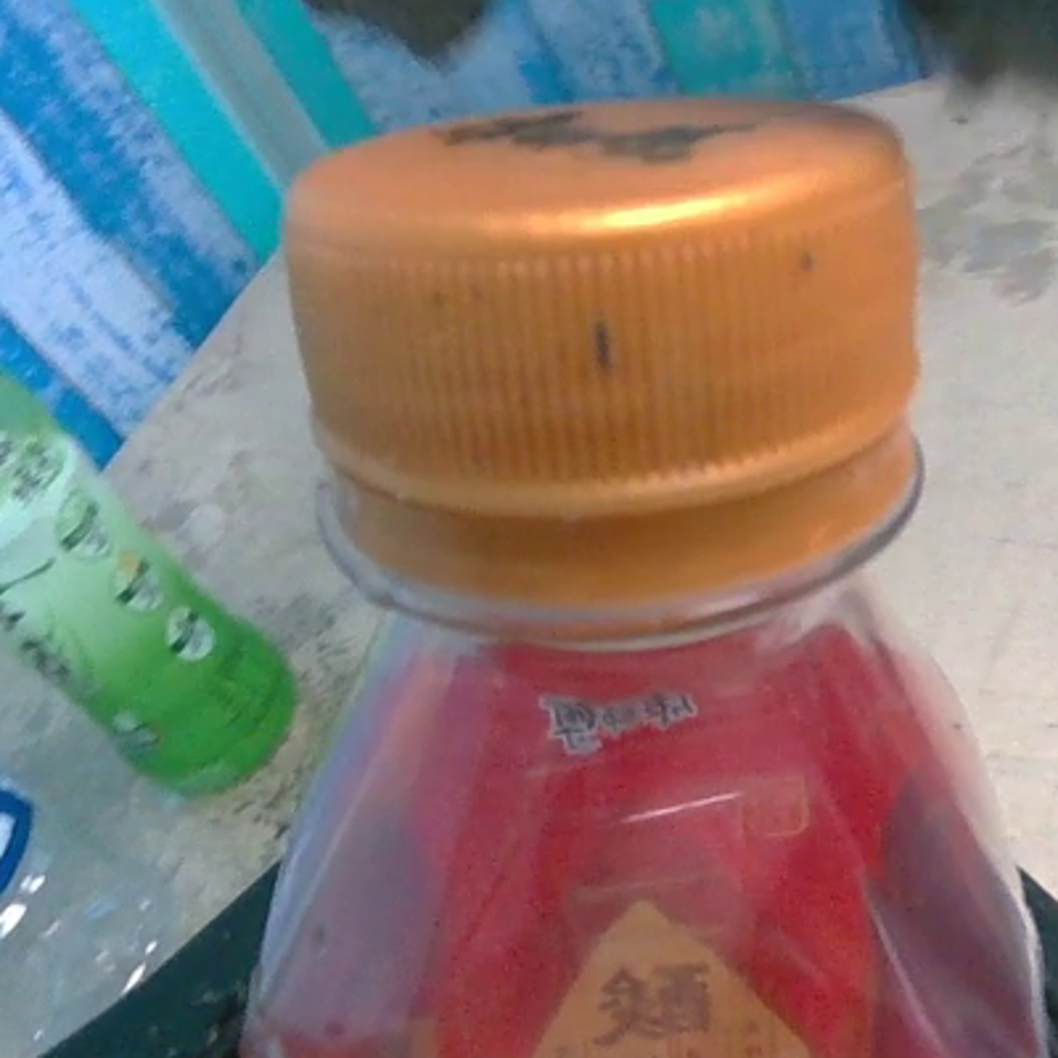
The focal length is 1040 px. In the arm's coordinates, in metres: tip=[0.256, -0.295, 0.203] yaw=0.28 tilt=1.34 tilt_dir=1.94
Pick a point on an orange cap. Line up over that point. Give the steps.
Orange cap: pixel (604, 339)
Spot straight below the gripper: below the picture
Gap right in the picture ≈ 0.023 m
Gap up in the picture ≈ -0.016 m (as if seen from straight overhead; perspective puts the point's pixel above the landing spot)
Picture right, in the arm's axes = (cos(yaw), sin(yaw)) = (cos(0.28), sin(0.28)) = (0.961, 0.276)
Picture up, in the arm's axes = (-sin(yaw), cos(yaw)) = (-0.276, 0.961)
Move = gap right × picture right + gap up × picture up = 0.023 × (0.961, 0.276) + (-0.016) × (-0.276, 0.961) = (0.027, -0.009) m
Target = tip + move = (0.256, -0.295) + (0.027, -0.009) = (0.283, -0.304) m
Length of the move = √(0.027² + (-0.009)²) = 0.028 m
Lined up before the move (within 0.02 m)? 0.028 ≥ 0.02, so no
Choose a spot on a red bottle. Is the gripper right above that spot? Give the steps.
Red bottle: pixel (644, 908)
Spot straight below the gripper: below the picture
Gap right in the picture ≈ 0.014 m
Gap up in the picture ≈ -0.025 m (as if seen from straight overhead; perspective puts the point's pixel above the landing spot)
Picture right, in the arm's axes = (cos(yaw), sin(yaw)) = (cos(0.28), sin(0.28)) = (0.961, 0.276)
Picture up, in the arm's axes = (-sin(yaw), cos(yaw)) = (-0.276, 0.961)
Move = gap right × picture right + gap up × picture up = 0.014 × (0.961, 0.276) + (-0.025) × (-0.276, 0.961) = (0.020, -0.020) m
Target = tip + move = (0.256, -0.295) + (0.020, -0.020) = (0.276, -0.315) m
Length of the move = √(0.020² + (-0.020)²) = 0.028 m
Lined up (within 0.02 m)? 0.028 ≥ 0.02, so no
